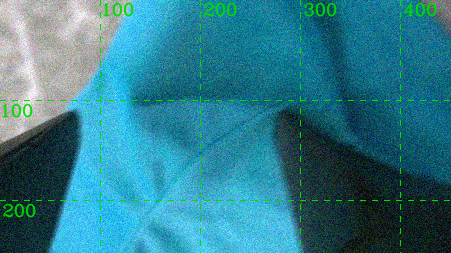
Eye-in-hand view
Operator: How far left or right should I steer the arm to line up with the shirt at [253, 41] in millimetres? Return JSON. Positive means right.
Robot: {"right_mm": 30}
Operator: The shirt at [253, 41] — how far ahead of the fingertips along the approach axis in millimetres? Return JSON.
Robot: {"result_mm": 14}
